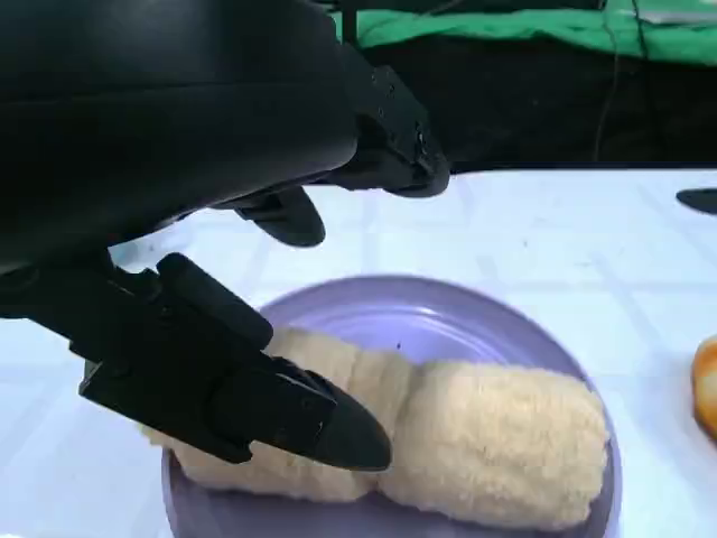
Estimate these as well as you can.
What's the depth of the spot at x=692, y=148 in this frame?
688 mm or so.
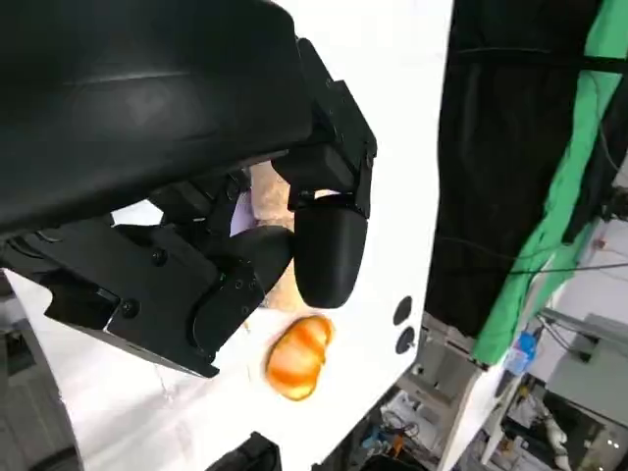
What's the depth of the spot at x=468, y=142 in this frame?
844 mm or so.
